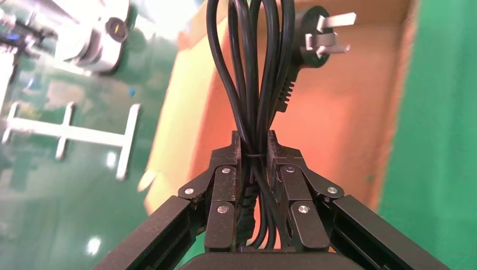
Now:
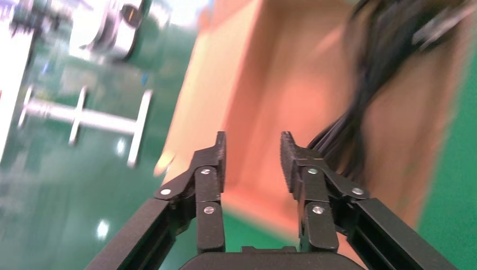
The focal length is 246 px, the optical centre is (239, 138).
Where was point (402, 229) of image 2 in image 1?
on the gripper
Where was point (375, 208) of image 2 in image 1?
on the gripper
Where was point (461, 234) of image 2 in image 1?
hidden
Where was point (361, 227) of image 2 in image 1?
on the gripper
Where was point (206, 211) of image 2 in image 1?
on the gripper
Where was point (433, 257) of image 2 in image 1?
on the gripper
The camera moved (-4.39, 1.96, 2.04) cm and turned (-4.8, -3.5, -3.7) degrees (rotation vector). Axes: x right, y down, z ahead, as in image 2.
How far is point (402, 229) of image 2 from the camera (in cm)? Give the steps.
In image 1: it moves with the camera, so can't triangulate
Depth by eye ≈ 8.4 cm
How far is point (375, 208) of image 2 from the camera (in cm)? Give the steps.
In image 1: it moves with the camera, so can't triangulate
Depth by eye ≈ 9.5 cm
